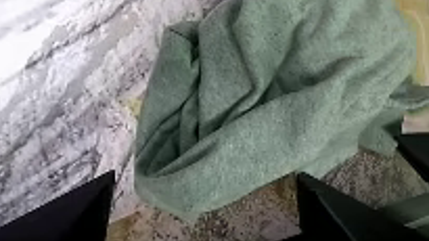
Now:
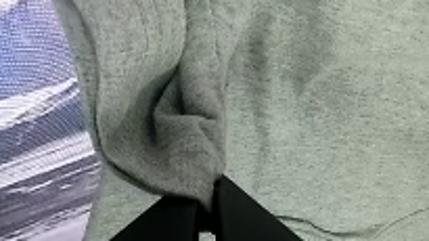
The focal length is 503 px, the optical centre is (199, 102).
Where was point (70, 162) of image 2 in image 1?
out of view
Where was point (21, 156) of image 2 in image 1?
out of view
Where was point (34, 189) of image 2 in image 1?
out of view
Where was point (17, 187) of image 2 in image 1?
out of view
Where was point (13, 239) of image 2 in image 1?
out of view
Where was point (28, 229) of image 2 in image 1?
out of view
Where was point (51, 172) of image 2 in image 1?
out of view
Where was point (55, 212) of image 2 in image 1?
out of view
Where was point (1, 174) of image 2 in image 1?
out of view
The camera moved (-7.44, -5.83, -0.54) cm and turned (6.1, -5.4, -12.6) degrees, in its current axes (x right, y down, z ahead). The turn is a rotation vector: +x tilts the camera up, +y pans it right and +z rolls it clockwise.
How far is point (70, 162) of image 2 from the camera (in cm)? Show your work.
Same point in image 1: out of view, so can't triangulate
Depth ≈ 29.1 cm
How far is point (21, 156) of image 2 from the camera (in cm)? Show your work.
Same point in image 1: out of view, so can't triangulate
Depth ≈ 27.8 cm
